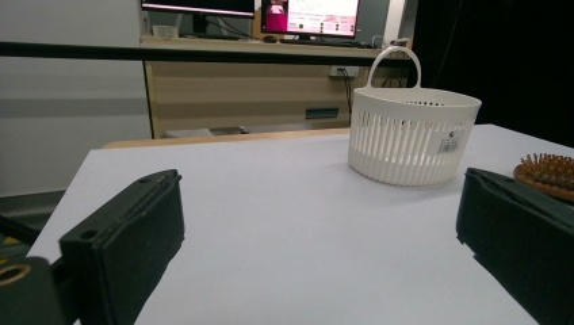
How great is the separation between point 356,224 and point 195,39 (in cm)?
127.2

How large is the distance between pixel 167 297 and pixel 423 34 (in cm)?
157.8

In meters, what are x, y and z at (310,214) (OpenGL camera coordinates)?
(0.023, -0.051, -0.289)

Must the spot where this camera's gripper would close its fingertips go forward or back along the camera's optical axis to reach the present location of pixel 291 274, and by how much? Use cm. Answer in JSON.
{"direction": "forward", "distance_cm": 10.0}

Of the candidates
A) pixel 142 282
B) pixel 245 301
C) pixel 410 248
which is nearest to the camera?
pixel 142 282

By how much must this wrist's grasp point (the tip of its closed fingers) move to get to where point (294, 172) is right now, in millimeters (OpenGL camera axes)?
(-1, -6, -265)

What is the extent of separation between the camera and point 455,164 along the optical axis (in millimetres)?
364

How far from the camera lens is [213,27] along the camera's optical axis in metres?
1.883

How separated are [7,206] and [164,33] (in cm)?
102.2

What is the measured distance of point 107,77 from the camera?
1.227 meters

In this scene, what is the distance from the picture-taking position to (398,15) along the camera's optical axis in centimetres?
423.1

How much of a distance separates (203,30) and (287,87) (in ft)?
2.170

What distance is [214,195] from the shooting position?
0.311 meters

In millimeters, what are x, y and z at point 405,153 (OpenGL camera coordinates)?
(135, 10, -336)

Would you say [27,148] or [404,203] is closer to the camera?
[404,203]

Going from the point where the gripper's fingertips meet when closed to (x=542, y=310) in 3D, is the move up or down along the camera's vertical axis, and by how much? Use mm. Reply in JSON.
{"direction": "down", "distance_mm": 26}

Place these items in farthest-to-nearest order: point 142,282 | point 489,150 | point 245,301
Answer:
point 489,150, point 245,301, point 142,282

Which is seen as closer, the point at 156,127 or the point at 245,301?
the point at 245,301

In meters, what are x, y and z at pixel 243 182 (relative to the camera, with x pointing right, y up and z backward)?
(-0.052, -0.023, -0.345)

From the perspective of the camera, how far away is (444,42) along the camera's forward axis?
4.543ft

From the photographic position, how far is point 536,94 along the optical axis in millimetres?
1246

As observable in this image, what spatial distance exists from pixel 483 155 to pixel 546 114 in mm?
1078

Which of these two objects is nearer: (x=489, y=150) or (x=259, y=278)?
(x=259, y=278)

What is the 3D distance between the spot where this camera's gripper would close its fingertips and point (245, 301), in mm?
117

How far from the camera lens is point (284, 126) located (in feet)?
5.463

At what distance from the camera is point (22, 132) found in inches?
46.97

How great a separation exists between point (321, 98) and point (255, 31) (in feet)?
1.931
